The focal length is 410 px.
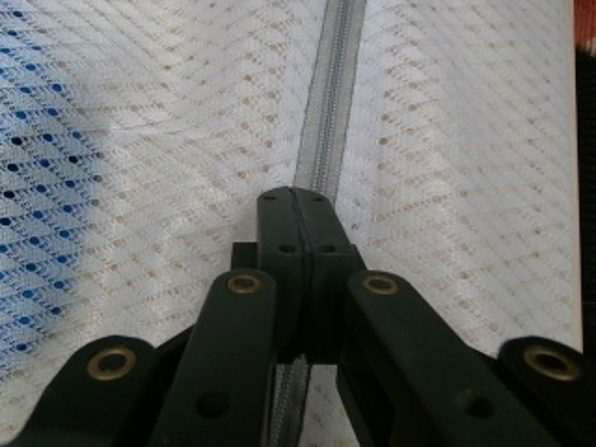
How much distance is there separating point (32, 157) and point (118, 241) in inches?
1.24

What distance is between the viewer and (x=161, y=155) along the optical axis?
116 mm

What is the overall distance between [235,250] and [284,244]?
0.50 inches

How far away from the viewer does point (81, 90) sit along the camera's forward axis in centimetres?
11.0

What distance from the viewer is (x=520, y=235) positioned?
12.2 cm

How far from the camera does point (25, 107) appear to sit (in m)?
0.10

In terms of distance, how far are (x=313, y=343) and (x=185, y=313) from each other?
0.03m

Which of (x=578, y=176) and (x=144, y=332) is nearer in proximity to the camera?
(x=144, y=332)

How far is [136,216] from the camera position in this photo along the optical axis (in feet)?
0.36

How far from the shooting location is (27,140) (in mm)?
102

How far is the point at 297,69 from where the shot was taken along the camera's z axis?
0.12m

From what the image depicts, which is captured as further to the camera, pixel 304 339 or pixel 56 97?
pixel 56 97

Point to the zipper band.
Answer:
[325,120]

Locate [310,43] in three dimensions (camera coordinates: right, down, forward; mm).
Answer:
(3, -55, 123)

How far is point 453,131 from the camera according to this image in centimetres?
12.3

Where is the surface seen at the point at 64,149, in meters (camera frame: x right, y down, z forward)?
(-0.065, -0.021, 0.107)

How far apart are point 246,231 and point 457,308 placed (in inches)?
2.23
